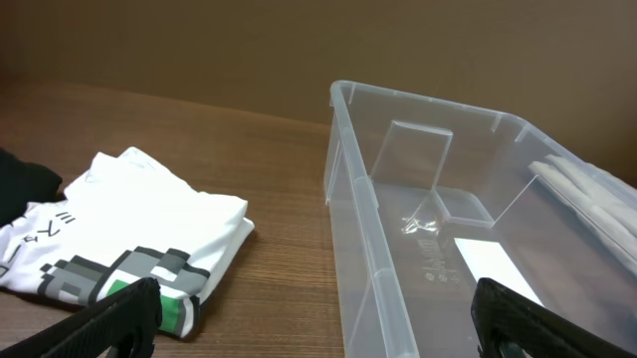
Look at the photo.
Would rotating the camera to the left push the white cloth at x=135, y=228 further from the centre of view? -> No
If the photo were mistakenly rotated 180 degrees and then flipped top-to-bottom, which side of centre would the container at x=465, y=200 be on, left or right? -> Left
